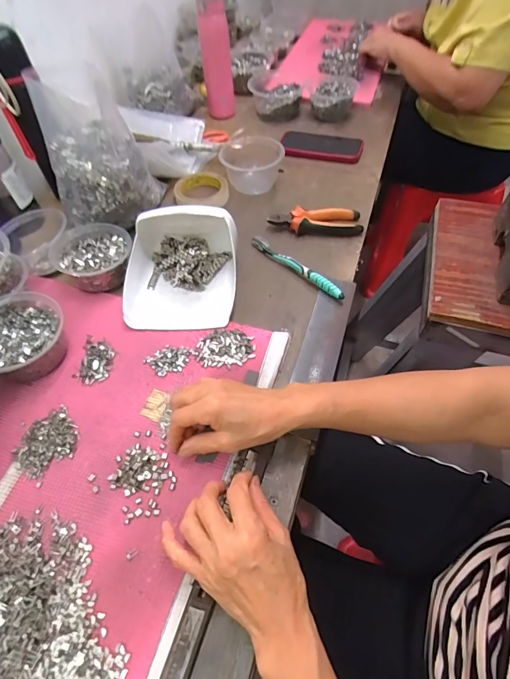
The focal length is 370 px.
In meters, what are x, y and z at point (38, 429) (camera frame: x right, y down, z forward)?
(-0.245, 0.102, 0.422)

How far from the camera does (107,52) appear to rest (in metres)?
0.77

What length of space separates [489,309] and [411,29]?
100.0cm

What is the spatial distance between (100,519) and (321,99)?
2.956 feet

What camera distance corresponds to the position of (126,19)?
0.72 m

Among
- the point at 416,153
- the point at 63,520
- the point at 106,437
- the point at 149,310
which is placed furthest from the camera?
the point at 416,153

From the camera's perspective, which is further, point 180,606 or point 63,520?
point 63,520

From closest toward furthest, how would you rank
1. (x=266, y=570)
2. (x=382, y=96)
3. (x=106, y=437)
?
1. (x=266, y=570)
2. (x=106, y=437)
3. (x=382, y=96)

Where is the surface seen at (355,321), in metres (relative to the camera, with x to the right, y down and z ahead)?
(0.287, -0.051, 1.064)

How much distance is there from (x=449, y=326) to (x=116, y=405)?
490mm

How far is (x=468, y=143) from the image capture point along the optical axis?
1.00 metres

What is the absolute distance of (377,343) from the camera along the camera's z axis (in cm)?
115.3

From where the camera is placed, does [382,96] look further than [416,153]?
No

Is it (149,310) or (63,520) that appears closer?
(63,520)

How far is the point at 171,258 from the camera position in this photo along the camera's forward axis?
569 millimetres

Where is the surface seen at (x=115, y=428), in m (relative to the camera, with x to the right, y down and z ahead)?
(-0.160, 0.102, 0.427)

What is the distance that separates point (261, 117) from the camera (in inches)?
34.25

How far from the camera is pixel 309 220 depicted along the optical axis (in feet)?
1.99

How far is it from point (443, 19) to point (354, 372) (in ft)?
3.38

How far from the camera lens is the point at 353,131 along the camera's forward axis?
31.71 inches

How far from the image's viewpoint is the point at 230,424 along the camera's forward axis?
352 mm

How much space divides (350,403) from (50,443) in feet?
1.07

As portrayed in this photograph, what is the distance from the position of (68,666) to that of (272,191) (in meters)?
0.70
